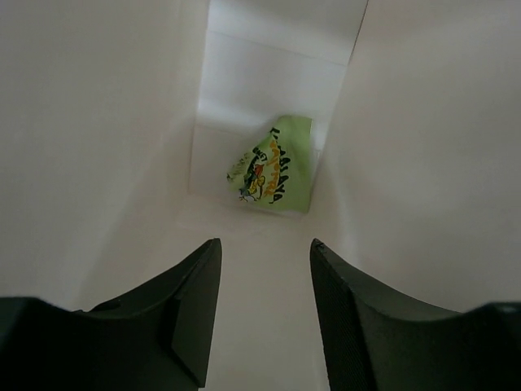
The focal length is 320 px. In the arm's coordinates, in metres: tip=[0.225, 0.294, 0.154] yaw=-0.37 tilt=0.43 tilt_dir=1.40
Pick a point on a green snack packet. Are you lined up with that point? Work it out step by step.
Green snack packet: pixel (274, 173)
Spot straight below the gripper: (280, 152)
Gap right in the picture ≈ -0.004 m
Gap up in the picture ≈ -0.019 m
Picture right, in the arm's axes = (cos(yaw), sin(yaw)) = (cos(-0.37), sin(-0.37)) = (0.932, -0.362)
Picture up, in the arm's axes = (-sin(yaw), cos(yaw)) = (0.362, 0.932)
Move = gap right × picture right + gap up × picture up = -0.004 × (0.932, -0.362) + (-0.019) × (0.362, 0.932) = (-0.011, -0.016) m
Goal = tip + move = (0.225, 0.294) + (-0.011, -0.016) = (0.214, 0.278) m
Distance to move = √((-0.011)² + (-0.016)²) = 0.019 m
Lined up (within 0.02 m)? 0.019 < 0.02, so yes
